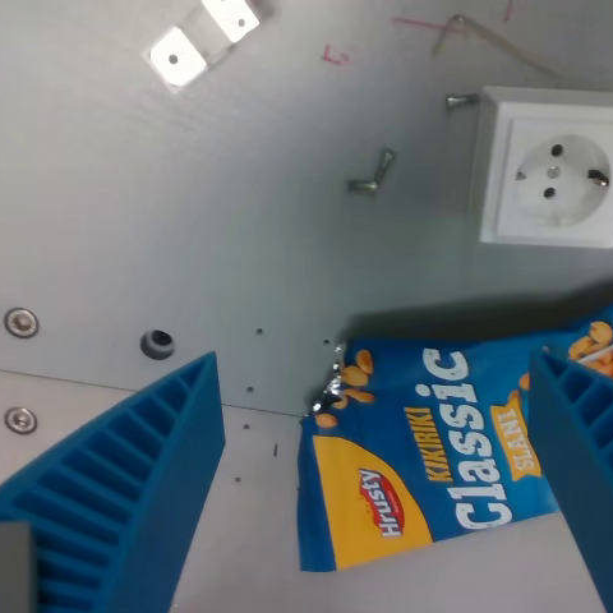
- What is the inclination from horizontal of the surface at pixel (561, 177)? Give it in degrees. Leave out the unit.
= 7
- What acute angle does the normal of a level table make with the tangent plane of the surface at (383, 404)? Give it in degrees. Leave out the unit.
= 80
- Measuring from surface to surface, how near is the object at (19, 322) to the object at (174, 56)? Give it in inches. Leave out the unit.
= 5.9
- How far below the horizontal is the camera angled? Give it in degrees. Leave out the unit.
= 66
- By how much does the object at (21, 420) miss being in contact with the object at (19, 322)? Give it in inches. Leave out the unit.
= 1.7
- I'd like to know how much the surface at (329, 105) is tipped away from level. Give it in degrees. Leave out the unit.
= 0
